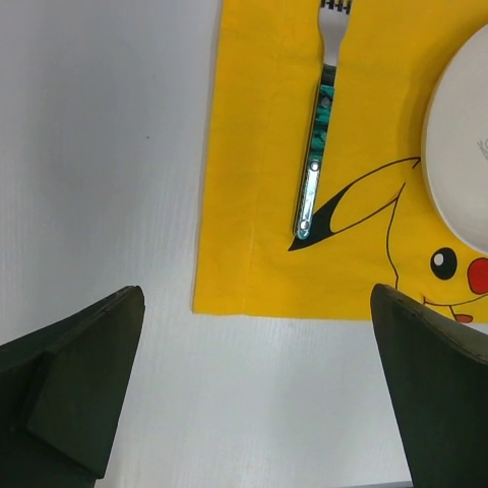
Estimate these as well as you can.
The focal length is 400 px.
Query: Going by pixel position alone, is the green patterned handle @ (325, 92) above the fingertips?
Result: yes
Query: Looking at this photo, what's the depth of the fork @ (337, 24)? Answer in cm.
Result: about 28.8cm
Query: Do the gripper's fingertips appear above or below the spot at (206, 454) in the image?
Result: above
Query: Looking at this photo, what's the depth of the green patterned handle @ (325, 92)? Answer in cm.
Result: about 29.0cm
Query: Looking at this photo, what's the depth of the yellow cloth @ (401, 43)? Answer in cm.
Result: about 30.4cm
